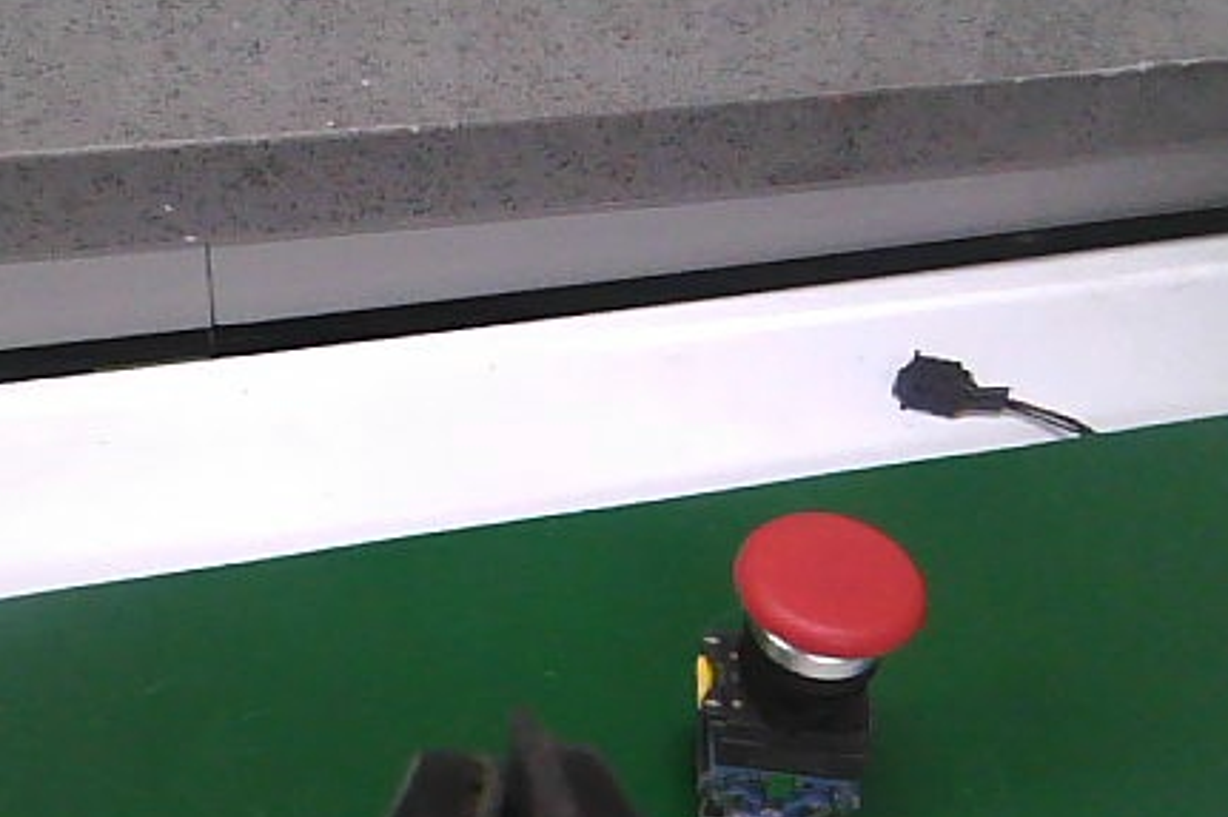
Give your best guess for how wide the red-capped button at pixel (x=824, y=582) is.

about 3.7 cm

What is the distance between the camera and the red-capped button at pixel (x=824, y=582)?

about 27.6 cm

